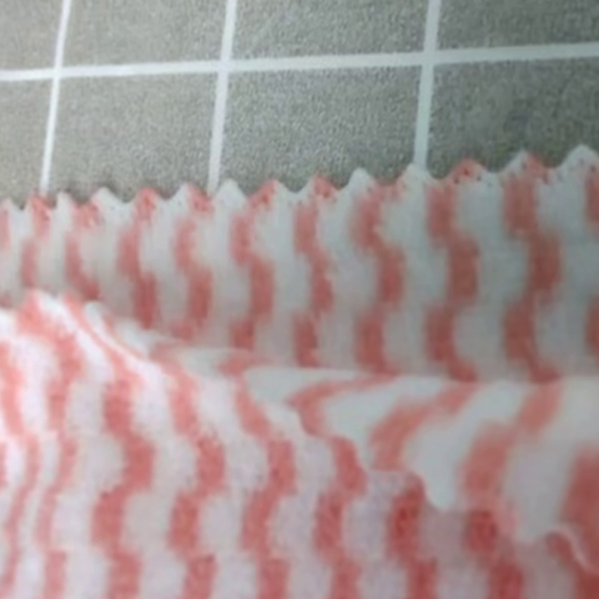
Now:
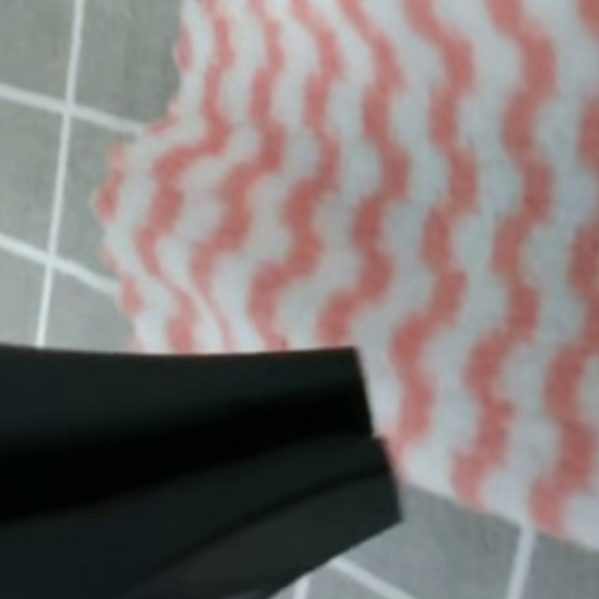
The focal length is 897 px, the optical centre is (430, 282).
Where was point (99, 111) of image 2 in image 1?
out of view
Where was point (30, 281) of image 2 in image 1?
out of view
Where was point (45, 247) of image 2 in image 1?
out of view
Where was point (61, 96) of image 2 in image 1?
out of view
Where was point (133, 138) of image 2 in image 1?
out of view
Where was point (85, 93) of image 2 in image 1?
out of view
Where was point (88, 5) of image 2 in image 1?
out of view
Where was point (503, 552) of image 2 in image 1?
out of view
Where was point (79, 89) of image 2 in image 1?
out of view
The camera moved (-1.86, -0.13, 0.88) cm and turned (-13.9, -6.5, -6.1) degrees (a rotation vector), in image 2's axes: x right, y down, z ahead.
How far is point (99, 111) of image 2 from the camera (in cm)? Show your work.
Match in image 1: out of view, so can't triangulate
Depth ≈ 22.2 cm
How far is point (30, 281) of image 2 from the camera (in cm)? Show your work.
Match in image 1: out of view, so can't triangulate
Depth ≈ 24.0 cm
